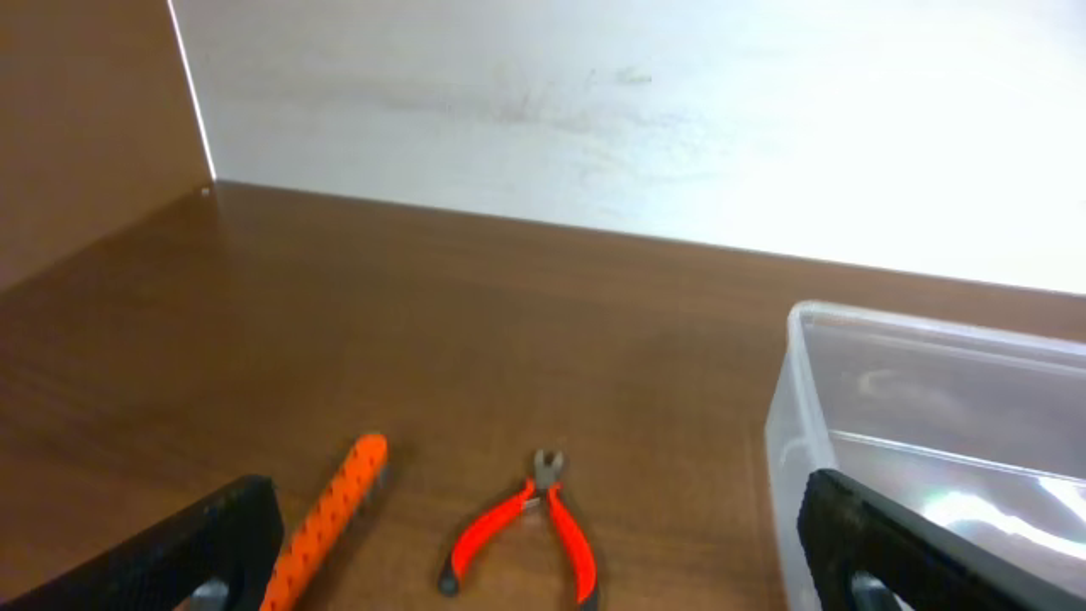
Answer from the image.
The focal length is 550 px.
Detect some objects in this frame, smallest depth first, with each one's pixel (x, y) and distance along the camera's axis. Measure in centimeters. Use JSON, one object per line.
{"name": "orange handle tool", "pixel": [297, 564], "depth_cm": 28.0}
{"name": "red pliers", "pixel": [545, 482], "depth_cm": 34.1}
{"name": "clear plastic bin", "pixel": [979, 433], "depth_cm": 37.3}

